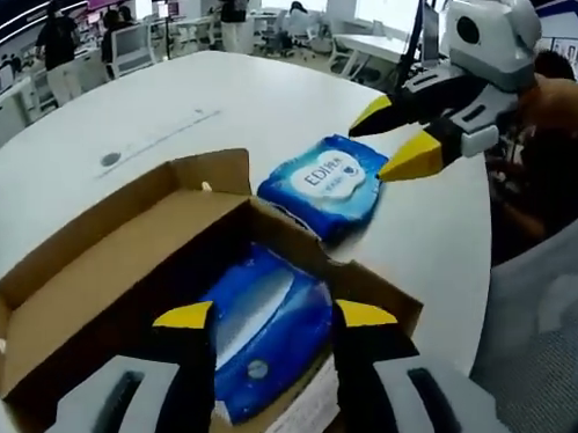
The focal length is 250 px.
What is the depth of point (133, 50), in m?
1.876
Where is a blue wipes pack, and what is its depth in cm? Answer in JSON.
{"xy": [328, 186], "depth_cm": 28.3}
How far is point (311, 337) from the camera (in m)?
0.153
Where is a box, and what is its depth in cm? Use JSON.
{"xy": [145, 251], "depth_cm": 16.5}
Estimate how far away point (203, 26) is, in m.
3.074
